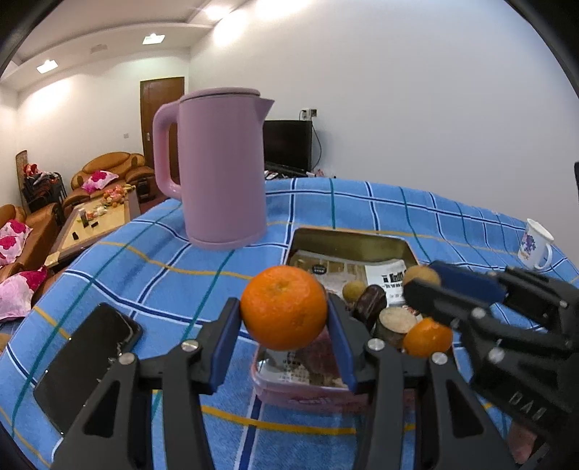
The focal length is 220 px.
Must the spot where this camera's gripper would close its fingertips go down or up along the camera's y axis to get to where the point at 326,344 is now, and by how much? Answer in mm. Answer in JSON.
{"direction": "down", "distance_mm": 36}

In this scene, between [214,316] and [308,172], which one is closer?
[214,316]

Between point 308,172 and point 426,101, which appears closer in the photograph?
point 426,101

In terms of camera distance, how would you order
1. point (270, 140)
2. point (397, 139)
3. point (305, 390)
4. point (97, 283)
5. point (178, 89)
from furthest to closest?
point (178, 89)
point (270, 140)
point (397, 139)
point (97, 283)
point (305, 390)

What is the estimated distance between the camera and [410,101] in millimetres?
1044

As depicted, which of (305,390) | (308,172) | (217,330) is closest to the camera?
(217,330)

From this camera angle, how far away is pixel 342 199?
0.40 meters

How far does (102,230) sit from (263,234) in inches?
51.31

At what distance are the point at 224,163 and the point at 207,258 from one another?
13.1cm

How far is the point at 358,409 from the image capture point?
0.395ft

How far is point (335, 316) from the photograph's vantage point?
0.10 meters

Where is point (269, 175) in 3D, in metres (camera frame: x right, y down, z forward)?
(-0.125, -0.665, 1.961)

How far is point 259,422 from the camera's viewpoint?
12.2 centimetres

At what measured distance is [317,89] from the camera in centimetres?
150.8

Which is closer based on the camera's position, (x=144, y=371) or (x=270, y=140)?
(x=144, y=371)

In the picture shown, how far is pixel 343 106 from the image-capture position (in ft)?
4.66

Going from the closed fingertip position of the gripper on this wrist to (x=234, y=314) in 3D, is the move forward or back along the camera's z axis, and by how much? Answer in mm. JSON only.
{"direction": "back", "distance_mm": 29}

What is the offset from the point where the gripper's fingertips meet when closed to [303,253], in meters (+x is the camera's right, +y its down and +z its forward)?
(0.027, -0.026, 0.163)

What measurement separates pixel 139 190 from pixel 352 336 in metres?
3.36

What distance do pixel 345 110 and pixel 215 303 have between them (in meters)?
1.74

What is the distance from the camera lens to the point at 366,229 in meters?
0.37

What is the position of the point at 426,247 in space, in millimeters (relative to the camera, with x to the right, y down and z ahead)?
(253, 0, 333)

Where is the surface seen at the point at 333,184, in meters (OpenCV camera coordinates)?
(0.101, -0.126, 0.427)

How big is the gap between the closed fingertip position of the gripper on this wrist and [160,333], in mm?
141

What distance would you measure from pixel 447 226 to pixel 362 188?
209 mm

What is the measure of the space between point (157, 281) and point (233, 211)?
0.14 m

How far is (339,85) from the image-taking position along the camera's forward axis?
4.453 feet
